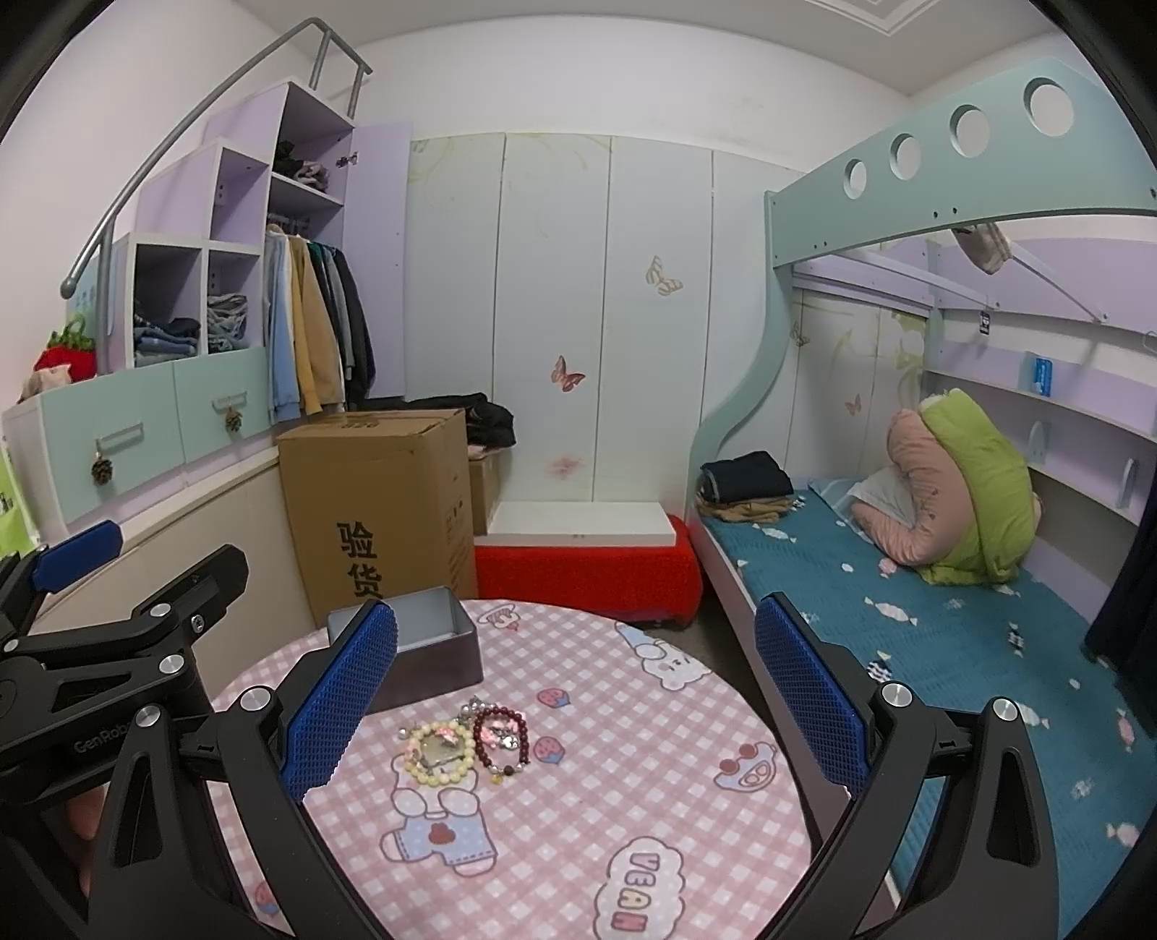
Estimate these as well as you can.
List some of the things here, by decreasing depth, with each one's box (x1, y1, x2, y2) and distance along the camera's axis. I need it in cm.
- white flat box: [474, 501, 676, 547], 156.9 cm
- black folded clothing: [699, 451, 794, 505], 149.9 cm
- red cloth: [475, 516, 703, 624], 149.0 cm
- black folded clothing: [359, 393, 516, 449], 145.4 cm
- brown cardboard box: [469, 453, 500, 536], 143.9 cm
- hanging yellow jacket: [289, 236, 344, 414], 112.5 cm
- hanging yellow jacket: [286, 237, 322, 415], 109.8 cm
- pink pillow: [851, 409, 974, 567], 101.4 cm
- brown cardboard box: [278, 411, 477, 625], 100.8 cm
- black folded clothing: [273, 140, 304, 179], 96.5 cm
- gray open box: [326, 587, 483, 714], 38.5 cm
- beaded bracelet: [404, 719, 479, 787], 30.1 cm

